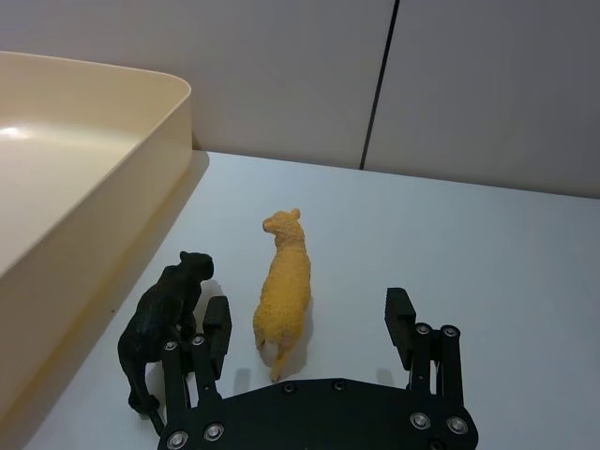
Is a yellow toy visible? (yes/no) Yes.
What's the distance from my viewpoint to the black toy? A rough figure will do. 0.19 metres.
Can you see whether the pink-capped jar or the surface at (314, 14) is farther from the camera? Not in this picture.
